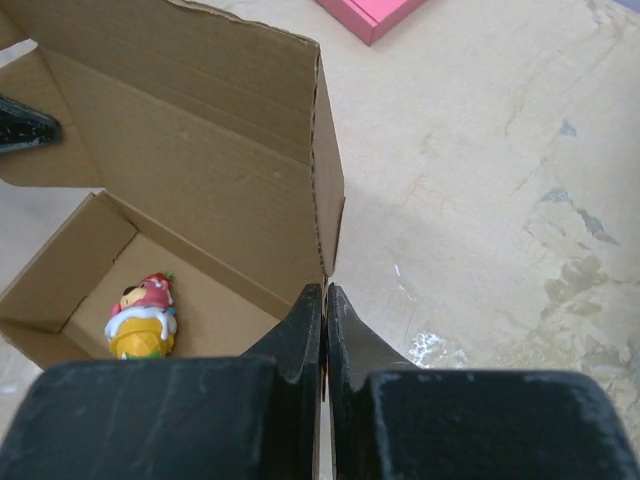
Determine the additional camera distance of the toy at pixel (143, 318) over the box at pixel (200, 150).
Approximately 5.1 centimetres
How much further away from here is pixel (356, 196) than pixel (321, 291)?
Approximately 18.2 centimetres
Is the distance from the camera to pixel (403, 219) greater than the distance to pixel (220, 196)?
Yes
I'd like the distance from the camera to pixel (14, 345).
Approximately 21.6 centimetres
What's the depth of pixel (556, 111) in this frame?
Approximately 36.1 centimetres
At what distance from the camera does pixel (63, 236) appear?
Approximately 24.3 centimetres
